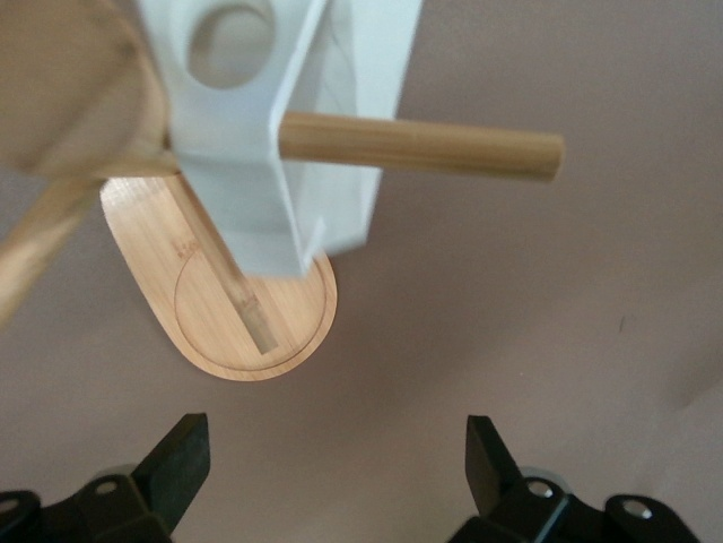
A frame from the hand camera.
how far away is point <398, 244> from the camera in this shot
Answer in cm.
Approx. 39.7 cm.
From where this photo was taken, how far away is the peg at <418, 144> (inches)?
Approx. 3.2 in.
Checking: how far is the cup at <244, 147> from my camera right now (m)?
Approx. 0.086 m.
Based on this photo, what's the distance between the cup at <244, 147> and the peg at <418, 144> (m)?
Approx. 0.034 m.
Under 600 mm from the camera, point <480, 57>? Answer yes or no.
Yes.
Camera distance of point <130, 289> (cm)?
Approx. 33.1 cm.
